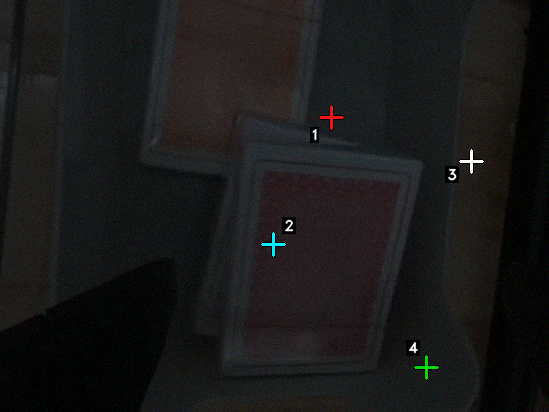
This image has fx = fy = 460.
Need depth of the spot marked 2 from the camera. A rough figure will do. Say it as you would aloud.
Seventeen centimetres.
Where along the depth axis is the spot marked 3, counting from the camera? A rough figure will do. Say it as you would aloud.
Twenty-four centimetres.
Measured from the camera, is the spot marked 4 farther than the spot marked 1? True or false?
False.
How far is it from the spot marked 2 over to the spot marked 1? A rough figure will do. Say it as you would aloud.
Seven centimetres.
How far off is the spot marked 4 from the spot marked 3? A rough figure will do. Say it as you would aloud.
Twelve centimetres.
